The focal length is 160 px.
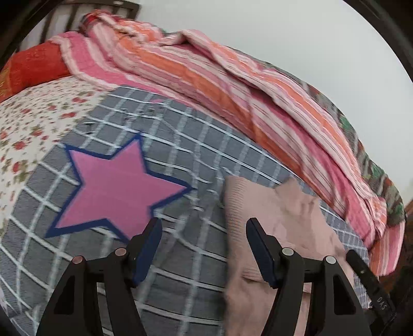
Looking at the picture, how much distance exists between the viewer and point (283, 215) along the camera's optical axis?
10.25 inches

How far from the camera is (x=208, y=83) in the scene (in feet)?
1.059

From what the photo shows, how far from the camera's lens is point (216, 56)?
29.5 centimetres

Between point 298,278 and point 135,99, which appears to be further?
point 135,99

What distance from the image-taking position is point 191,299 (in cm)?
11.6

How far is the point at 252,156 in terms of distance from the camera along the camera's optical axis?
0.301 metres

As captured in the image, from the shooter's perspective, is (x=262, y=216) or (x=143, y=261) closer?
(x=143, y=261)

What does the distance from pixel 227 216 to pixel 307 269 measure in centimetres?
13.9

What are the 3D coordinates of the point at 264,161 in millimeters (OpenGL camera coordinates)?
(122, 38, -305)

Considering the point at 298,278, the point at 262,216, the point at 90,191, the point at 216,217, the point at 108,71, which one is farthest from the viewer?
the point at 108,71

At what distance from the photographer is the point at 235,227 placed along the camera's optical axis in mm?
183

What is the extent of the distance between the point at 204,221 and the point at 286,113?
0.314 meters

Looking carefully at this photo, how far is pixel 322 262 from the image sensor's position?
0.061 meters

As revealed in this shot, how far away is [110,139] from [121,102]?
3.77 inches

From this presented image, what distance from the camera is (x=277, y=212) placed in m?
0.258

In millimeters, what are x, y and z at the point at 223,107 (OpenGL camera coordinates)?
(45, 170, -342)

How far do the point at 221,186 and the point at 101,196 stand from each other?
16.0 cm
